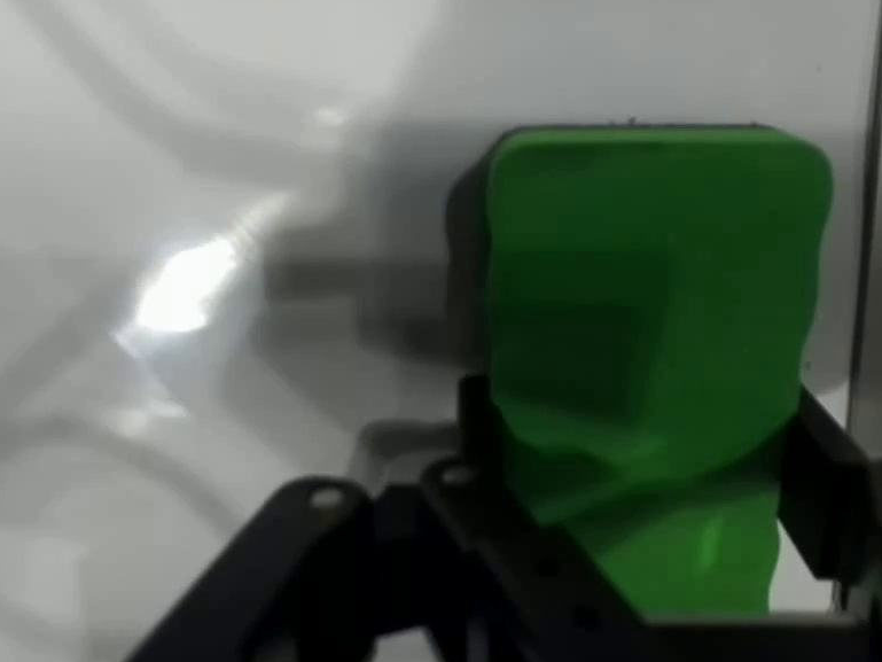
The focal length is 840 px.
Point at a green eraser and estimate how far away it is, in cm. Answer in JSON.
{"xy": [656, 223], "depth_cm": 13.7}
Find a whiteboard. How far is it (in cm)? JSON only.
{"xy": [111, 134], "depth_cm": 14.8}
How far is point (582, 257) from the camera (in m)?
0.139
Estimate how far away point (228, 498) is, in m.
0.175
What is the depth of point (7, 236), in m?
0.151
